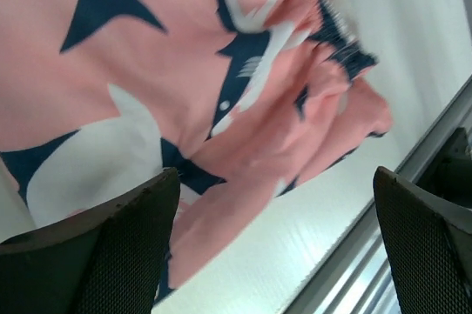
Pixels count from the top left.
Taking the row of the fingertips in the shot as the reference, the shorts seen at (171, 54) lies above it.
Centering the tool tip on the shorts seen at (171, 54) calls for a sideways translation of 5cm to the left.
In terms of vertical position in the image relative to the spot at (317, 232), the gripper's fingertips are further up.
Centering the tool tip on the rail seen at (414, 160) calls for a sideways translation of 17cm to the right.
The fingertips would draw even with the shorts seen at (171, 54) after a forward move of 5cm.
